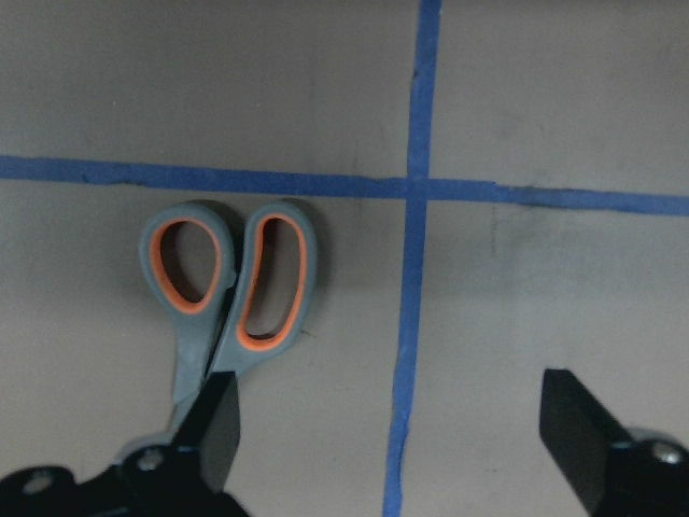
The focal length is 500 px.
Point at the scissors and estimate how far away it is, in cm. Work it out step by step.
Pixel: (216, 341)
Edges: (170, 316), (312, 288)
Span in the image = sqrt((312 - 170)^2 + (316 - 288)^2) = 145 px
Actual span: about 6.4 cm
Depth = focal length * actual span / span in the image = 500 * 6.4 / 145 = 22.1 cm
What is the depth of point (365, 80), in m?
0.222
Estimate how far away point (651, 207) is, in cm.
24.8
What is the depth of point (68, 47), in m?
0.207
